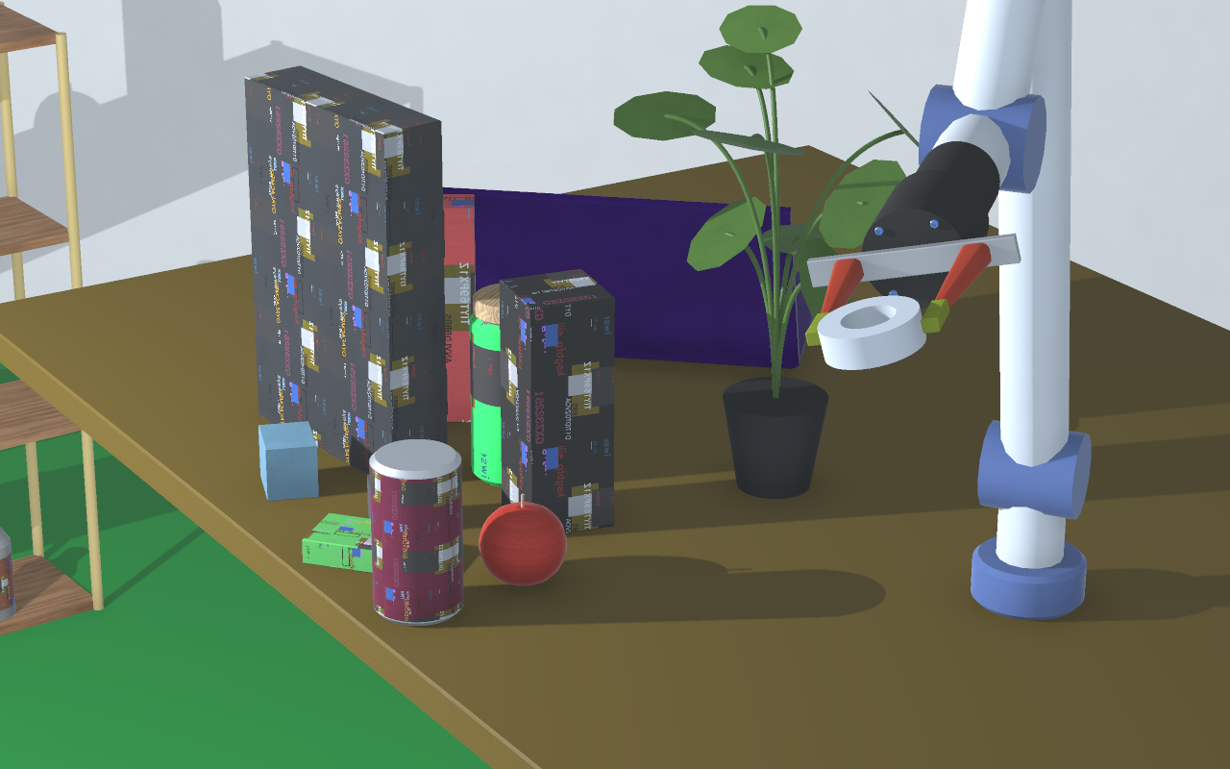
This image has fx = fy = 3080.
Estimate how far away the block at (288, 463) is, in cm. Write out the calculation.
Actual span ≈ 6.1 cm
Opposite edges: (286, 423), (291, 498)
Span in pixels = √((291 − 286)² + (498 − 423)²) = 75 px
Depth = focal length × actual span / span in pixels = 3080 × 6.1 / 75 = 250.5 cm
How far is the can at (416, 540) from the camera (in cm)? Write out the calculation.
Actual span ≈ 13.4 cm
Opposite edges: (415, 439), (418, 625)
Span in pixels = √((418 − 415)² + (625 − 439)²) = 186 px
Depth = focal length × actual span / span in pixels = 3080 × 13.4 / 186 = 221.9 cm
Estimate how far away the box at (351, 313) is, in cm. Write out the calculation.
Actual span ≈ 31.1 cm
Opposite edges: (342, 82), (358, 469)
Span in pixels = √((358 − 342)² + (469 − 82)²) = 387 px
Depth = focal length × actual span / span in pixels = 3080 × 31.1 / 387 = 247.5 cm
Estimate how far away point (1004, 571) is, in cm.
223.3
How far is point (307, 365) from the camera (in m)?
2.510
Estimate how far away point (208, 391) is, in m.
2.640
